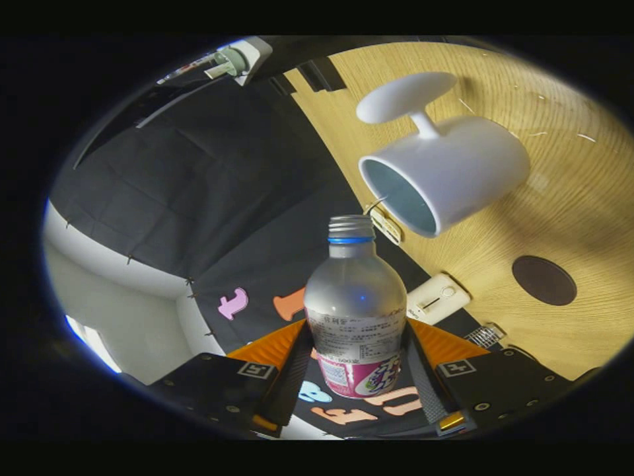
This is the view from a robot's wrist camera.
From where the camera is, is the spot at (229, 133) the more distant one compared to the spot at (386, 375)? Yes or no?
=> Yes.
How far away does the spot at (413, 298) sit from the point where this was shot? A rough figure will do. Reply in plain English.
=> It's about 44 cm away.
depth from camera for the spot at (382, 196)
A rough figure will do. Reply in plain English.
=> That's 14 cm.
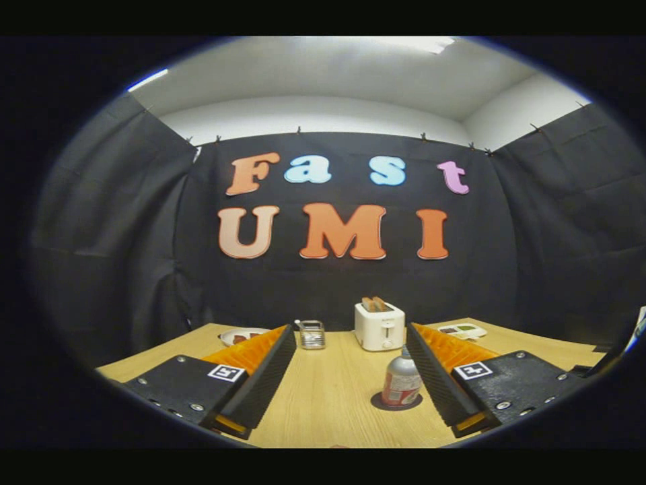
From where the camera is, is the white plate at (245, 332) the more distant one compared to the white toaster at (379, 325)? Yes or no?
=> Yes.
How far away does the spot at (193, 116) sit from the point where this was shot? A rough figure will do. Reply in plain English.
=> It's about 141 cm away.
depth from camera for the spot at (459, 330)
A rough figure will do. Reply in plain English.
=> That's 68 cm.
